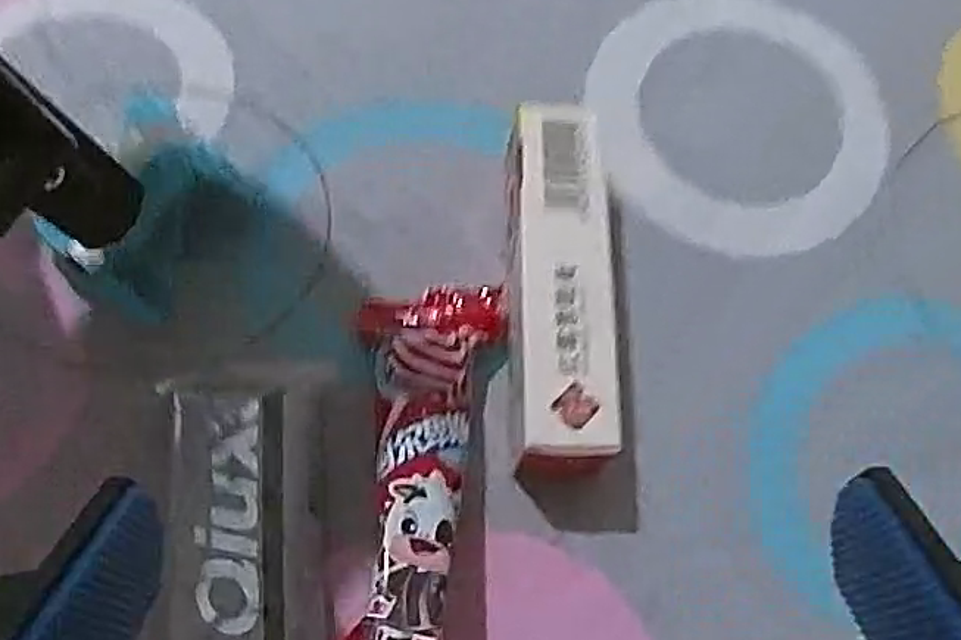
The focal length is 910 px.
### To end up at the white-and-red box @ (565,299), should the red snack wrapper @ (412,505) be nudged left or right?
right

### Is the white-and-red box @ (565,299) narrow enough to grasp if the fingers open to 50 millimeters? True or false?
true

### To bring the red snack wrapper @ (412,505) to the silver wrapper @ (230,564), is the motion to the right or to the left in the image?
left

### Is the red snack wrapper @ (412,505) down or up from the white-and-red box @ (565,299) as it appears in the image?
down

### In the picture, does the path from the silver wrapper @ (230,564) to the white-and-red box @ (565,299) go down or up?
up

